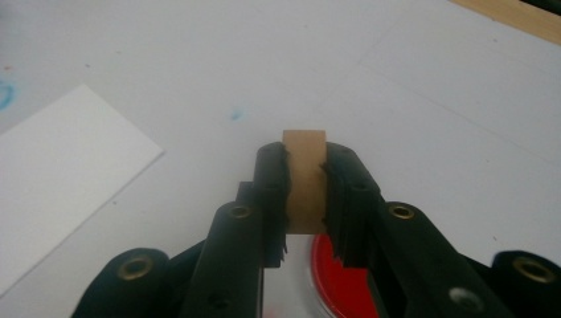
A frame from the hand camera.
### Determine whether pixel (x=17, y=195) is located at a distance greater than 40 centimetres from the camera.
nope

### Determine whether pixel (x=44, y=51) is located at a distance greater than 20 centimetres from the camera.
yep

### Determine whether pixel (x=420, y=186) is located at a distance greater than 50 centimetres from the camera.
nope

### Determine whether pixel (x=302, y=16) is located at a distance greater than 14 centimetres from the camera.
yep

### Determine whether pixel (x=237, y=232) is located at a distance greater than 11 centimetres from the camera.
nope

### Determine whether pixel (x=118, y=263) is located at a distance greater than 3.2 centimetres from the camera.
yep

